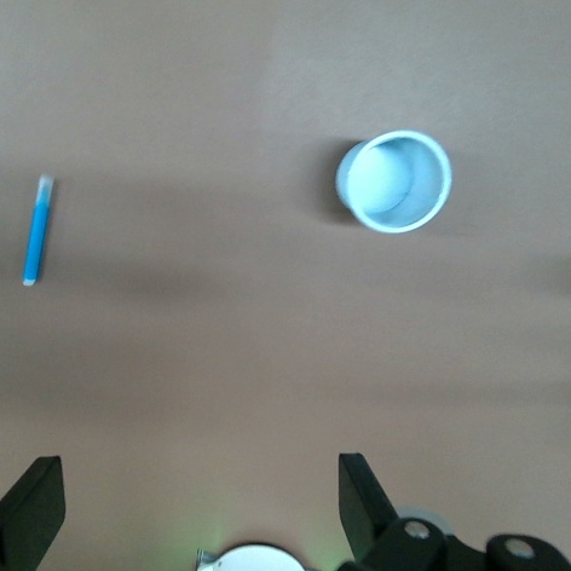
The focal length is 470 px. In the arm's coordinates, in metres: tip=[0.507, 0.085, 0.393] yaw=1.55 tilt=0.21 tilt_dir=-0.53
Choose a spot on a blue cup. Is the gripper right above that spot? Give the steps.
Blue cup: at (394, 179)
Going straight down, the gripper lands at: (255, 241)
Offset right in the image ≈ 0.151 m
Offset up in the image ≈ 0.069 m
Image right, in the arm's axes = (cos(yaw), sin(yaw)) = (cos(1.55), sin(1.55)) = (0.021, 1.000)
Image up, in the arm's axes = (-sin(yaw), cos(yaw)) = (-1.000, 0.021)
Move = offset right × image right + offset up × image up = 0.151 × (0.021, 1.000) + 0.069 × (-1.000, 0.021) = (-0.066, 0.152) m
New position = tip + move = (0.507, 0.085) + (-0.066, 0.152) = (0.441, 0.237) m
Length of the move = √((-0.066)² + 0.152²) = 0.166 m
Lined up (within 0.02 m)? 0.166 ≥ 0.02, so no
